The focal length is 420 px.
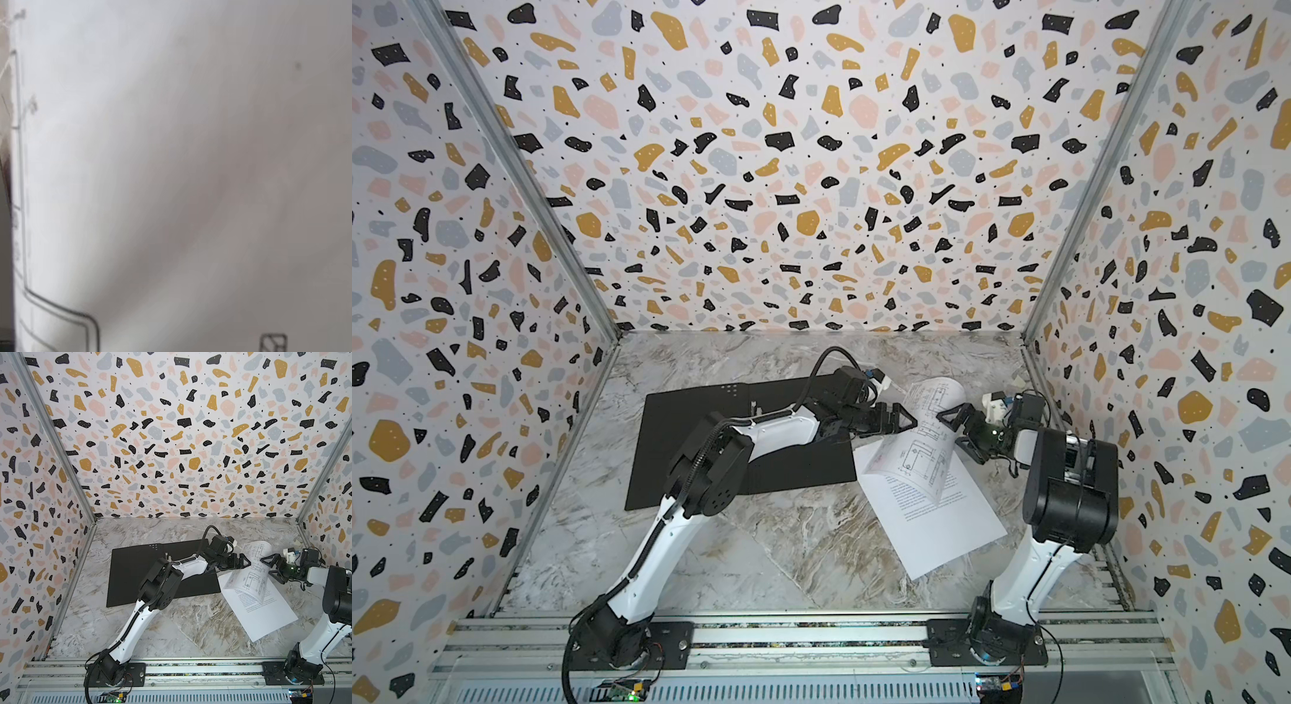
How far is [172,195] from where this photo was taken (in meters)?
0.08

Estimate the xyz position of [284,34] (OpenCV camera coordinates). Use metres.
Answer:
(0.020, -0.024, 0.080)

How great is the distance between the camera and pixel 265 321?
0.08m

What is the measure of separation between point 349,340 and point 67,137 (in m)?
0.07

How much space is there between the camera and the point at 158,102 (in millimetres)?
82

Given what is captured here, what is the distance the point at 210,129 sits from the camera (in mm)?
81

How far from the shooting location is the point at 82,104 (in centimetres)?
8.6

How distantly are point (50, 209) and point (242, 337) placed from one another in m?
0.05

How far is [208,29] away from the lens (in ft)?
0.26

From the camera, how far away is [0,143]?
0.36m

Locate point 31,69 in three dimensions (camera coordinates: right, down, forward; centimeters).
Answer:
(-3.0, -2.0, 9.1)

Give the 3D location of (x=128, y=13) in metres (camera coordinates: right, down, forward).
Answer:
(-0.009, -0.028, 0.082)

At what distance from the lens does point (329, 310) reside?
8.4 cm

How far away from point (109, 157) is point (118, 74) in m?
0.01

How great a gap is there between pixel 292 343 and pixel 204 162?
4.0 centimetres

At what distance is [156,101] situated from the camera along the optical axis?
0.268 feet

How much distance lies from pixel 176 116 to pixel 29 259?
4.9 centimetres
